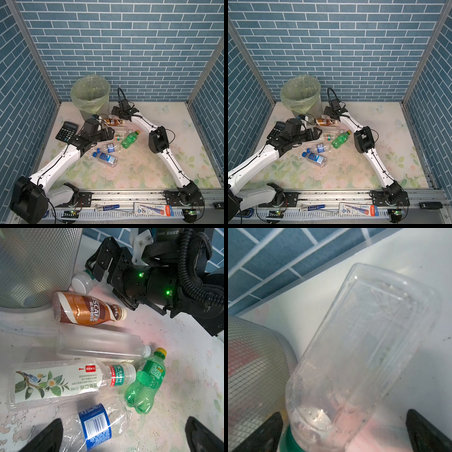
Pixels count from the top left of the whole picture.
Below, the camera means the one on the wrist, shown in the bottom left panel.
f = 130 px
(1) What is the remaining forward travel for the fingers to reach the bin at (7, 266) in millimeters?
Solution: The bin at (7, 266): 119 millimetres.
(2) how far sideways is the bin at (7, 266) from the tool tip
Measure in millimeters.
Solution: 138 millimetres left, roughly.
